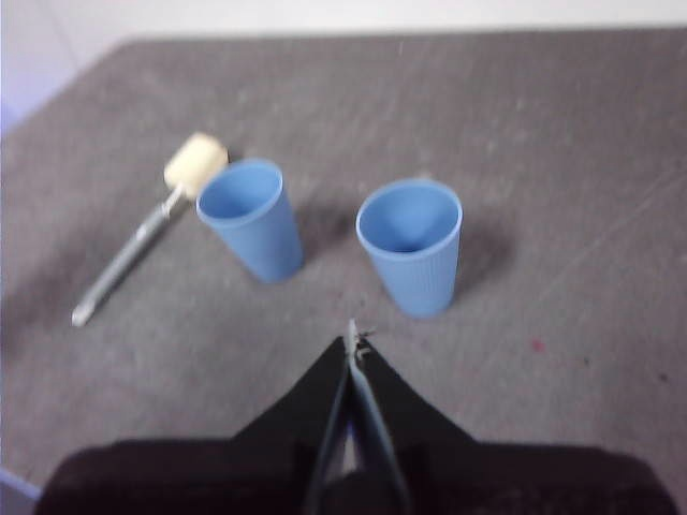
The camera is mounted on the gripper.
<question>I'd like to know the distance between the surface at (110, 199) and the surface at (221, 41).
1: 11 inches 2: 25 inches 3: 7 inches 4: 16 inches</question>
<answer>4: 16 inches</answer>
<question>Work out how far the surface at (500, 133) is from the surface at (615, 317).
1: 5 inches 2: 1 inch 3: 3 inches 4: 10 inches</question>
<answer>4: 10 inches</answer>
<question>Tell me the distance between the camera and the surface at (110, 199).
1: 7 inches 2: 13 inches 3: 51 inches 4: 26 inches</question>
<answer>4: 26 inches</answer>
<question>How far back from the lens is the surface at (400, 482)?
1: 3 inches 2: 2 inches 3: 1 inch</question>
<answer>1: 3 inches</answer>
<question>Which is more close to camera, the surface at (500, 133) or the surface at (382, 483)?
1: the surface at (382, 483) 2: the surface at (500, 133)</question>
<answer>1: the surface at (382, 483)</answer>
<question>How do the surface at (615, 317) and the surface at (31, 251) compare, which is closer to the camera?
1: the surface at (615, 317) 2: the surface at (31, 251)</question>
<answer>1: the surface at (615, 317)</answer>
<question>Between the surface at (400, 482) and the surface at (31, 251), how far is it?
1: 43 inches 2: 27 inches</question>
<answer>2: 27 inches</answer>
